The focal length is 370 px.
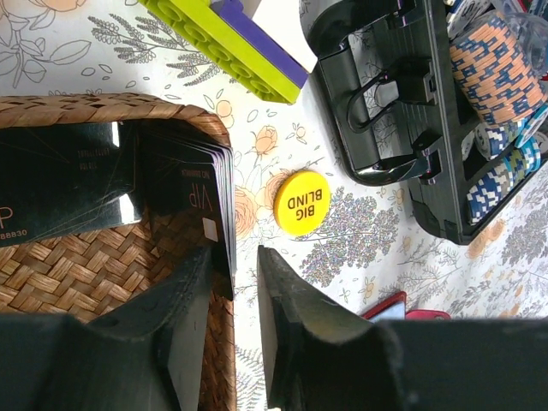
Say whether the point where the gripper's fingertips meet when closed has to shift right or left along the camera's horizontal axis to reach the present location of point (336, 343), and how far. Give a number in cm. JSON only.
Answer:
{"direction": "right", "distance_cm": 2.3}

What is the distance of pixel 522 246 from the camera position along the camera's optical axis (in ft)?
1.87

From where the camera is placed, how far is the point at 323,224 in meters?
0.30

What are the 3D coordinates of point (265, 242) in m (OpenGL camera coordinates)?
(-0.007, -0.028, -0.275)

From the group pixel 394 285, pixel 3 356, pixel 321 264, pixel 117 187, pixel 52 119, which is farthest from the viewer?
pixel 394 285

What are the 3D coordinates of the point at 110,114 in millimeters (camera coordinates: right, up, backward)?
(-55, 31, -119)

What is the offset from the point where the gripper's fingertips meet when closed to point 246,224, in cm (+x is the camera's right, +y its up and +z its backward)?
(-0.4, 0.7, -11.1)

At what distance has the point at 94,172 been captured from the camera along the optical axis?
174 mm

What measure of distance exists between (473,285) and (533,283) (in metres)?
0.21

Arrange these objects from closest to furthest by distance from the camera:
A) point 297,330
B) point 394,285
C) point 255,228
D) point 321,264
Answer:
point 297,330, point 255,228, point 321,264, point 394,285

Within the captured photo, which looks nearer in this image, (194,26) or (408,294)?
(194,26)

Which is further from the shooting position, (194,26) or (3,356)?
(194,26)

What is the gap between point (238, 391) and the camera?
30.6cm

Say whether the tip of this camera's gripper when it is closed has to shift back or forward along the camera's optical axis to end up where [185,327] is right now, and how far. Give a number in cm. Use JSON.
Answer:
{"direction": "back", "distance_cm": 7.6}

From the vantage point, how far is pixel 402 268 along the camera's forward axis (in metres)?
0.40

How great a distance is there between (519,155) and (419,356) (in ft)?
1.22

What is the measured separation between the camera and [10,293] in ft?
0.58

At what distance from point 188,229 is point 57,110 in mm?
73

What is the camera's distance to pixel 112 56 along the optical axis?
178 millimetres

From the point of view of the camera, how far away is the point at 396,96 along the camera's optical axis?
266 mm

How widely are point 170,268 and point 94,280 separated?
4.4 centimetres

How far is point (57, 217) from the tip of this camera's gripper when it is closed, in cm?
9.4

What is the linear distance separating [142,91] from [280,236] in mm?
144

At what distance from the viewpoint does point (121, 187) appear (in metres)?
0.18

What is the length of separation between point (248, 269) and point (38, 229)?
14.6 cm

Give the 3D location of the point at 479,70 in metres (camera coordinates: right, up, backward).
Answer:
(0.135, 0.089, -0.254)
